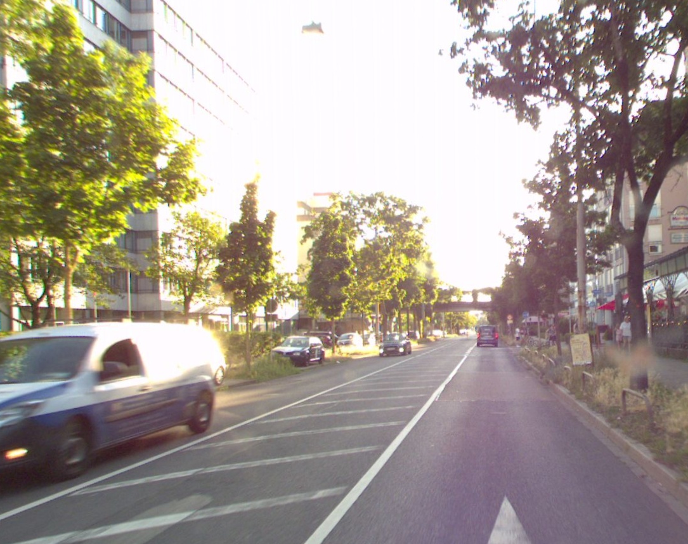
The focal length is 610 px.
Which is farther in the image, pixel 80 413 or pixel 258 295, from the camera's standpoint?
pixel 258 295

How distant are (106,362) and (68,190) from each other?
6.50 m

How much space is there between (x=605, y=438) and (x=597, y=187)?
7.29 meters

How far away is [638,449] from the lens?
6.43 m

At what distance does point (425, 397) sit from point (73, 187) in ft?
31.8

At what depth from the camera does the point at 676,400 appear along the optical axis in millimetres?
8199

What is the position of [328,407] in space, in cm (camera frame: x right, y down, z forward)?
(-23, 267, 1241)

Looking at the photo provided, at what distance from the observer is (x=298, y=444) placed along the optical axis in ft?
27.9

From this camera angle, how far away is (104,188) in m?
16.4

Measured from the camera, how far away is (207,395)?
10.7 m

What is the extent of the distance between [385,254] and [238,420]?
4314cm

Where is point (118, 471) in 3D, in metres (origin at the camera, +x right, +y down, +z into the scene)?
(-2.44, 2.26, 7.55)

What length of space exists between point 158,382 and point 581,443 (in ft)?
19.5

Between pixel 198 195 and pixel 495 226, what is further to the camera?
pixel 495 226

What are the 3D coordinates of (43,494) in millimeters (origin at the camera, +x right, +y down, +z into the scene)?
(-2880, 2216, 6800)

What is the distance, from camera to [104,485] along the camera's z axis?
6.90m

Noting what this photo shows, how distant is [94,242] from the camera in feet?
48.8

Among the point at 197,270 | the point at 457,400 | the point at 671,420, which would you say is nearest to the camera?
the point at 671,420

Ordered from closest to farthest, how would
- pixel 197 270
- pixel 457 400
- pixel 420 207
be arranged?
pixel 457 400 → pixel 197 270 → pixel 420 207

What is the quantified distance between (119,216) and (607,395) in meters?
11.6

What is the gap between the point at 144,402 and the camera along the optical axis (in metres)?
8.98

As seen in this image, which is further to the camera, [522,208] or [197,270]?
[197,270]

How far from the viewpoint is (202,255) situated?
153 feet
